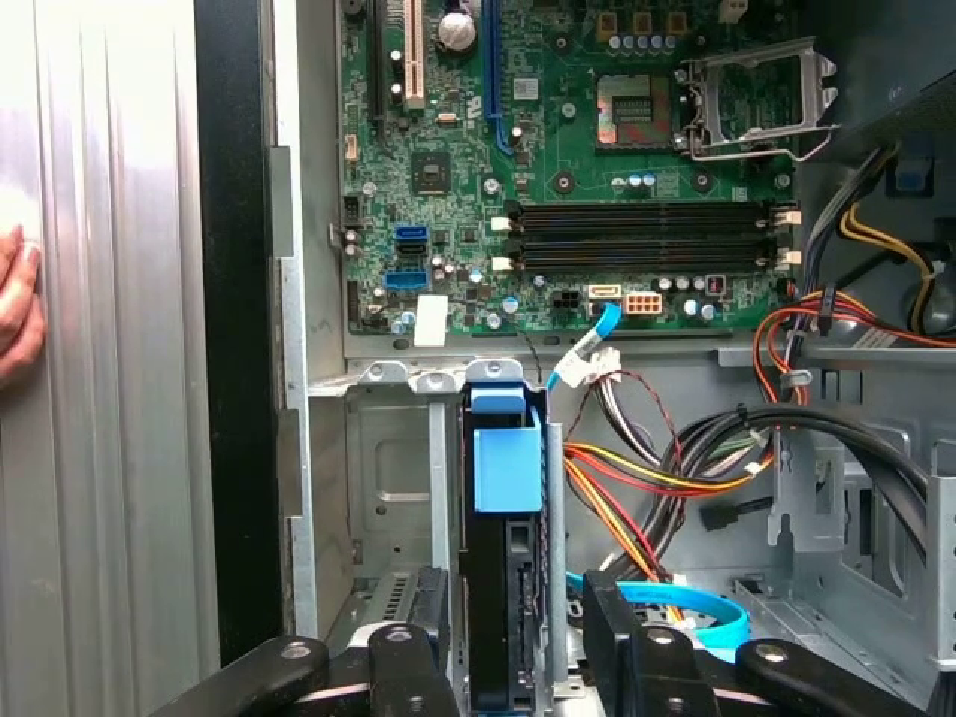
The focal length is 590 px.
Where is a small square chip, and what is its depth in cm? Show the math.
Pixel: (429, 165)
Edges: (430, 153), (430, 193)
Apparent size = 193 - 153 = 40 px
Physical size ≈ 2.2 cm
Depth = focal length * physical size / apparent size = 590 * 2.2 / 40 = 32.5 cm
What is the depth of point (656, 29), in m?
0.312
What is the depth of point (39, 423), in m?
0.343
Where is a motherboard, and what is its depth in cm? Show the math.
Pixel: (556, 157)
Edges: (342, 168), (792, 168)
Apparent size = 792 - 342 = 450 px
Physical size ≈ 24.2 cm
Depth = focal length * physical size / apparent size = 590 * 24.2 / 450 = 31.7 cm
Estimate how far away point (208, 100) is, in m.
0.162
